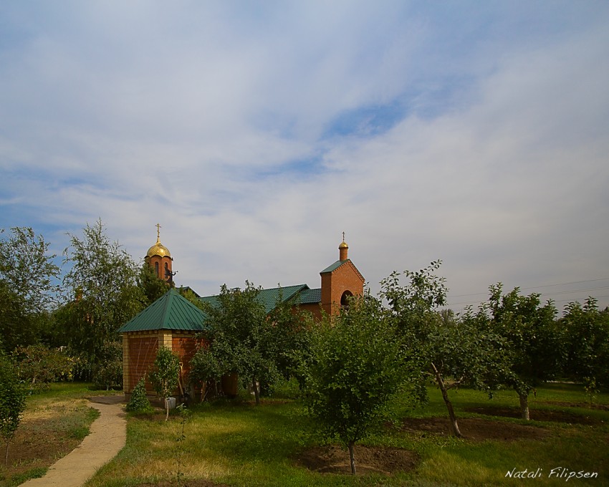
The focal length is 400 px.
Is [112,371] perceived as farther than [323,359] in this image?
Yes

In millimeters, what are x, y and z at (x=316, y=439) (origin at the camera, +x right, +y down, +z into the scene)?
(224, 3714, 7582)

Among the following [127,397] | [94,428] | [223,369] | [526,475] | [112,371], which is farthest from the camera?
[112,371]

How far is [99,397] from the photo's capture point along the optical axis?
17.1 meters

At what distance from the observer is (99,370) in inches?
871

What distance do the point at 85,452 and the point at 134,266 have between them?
16.6m

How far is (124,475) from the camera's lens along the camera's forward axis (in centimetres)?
684

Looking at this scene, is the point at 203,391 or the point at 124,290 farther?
the point at 124,290

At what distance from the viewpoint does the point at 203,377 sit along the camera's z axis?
14031 millimetres

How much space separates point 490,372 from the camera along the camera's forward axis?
1083 cm

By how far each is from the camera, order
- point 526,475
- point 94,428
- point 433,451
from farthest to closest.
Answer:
point 94,428 → point 433,451 → point 526,475

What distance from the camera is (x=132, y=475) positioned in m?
6.79

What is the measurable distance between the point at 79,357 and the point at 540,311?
2297 cm

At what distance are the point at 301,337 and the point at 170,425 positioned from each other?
5433mm

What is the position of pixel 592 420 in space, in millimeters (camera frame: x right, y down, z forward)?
(8748, 5392, 12164)

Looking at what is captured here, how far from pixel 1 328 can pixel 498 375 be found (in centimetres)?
2417

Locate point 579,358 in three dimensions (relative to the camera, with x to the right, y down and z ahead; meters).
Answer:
(8.25, 3.44, 11.98)

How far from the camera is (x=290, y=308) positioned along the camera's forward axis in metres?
15.4

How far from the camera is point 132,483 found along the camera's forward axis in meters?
6.28

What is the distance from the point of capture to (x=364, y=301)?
11.4 metres

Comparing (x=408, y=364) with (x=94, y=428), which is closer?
(x=408, y=364)

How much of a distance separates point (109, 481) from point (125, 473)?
54 centimetres

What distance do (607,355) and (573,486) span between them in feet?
24.5
